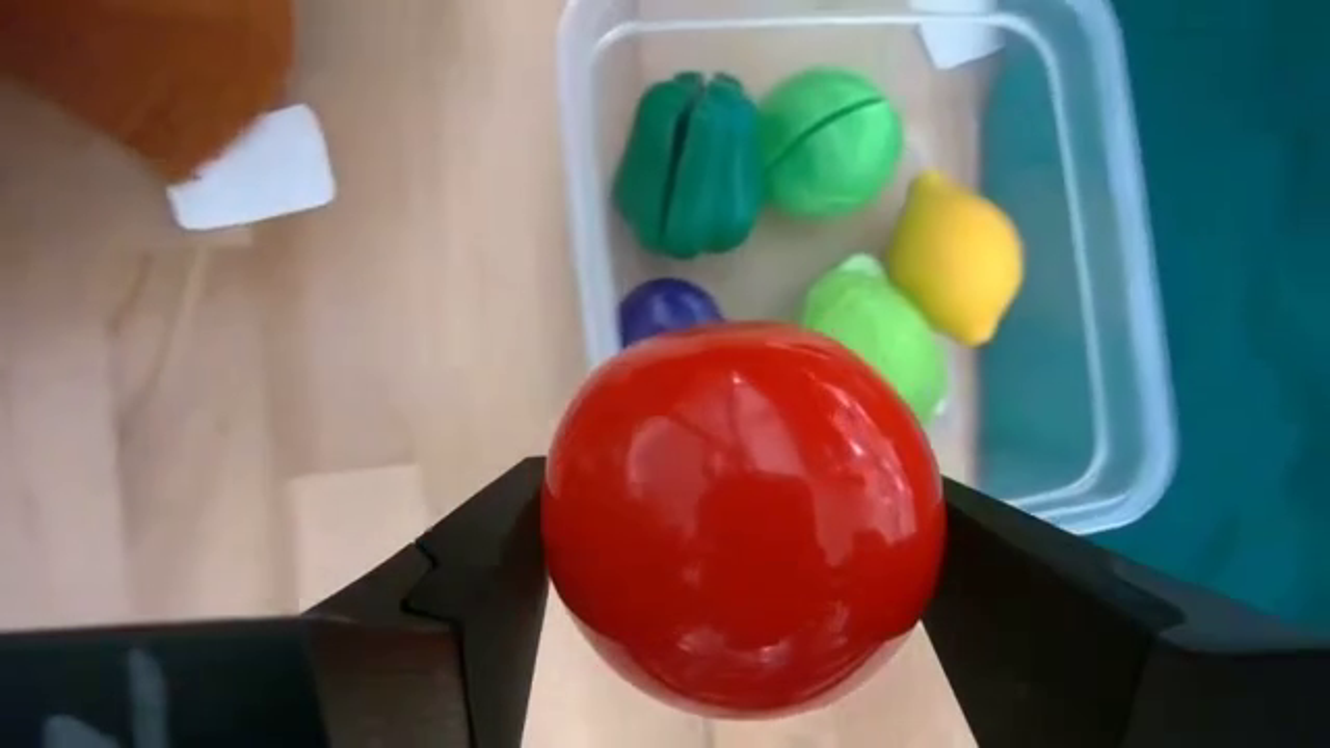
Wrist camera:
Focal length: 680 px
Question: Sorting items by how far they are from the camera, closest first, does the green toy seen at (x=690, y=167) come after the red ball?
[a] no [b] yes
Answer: b

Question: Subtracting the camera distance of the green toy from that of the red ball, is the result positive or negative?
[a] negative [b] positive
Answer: a

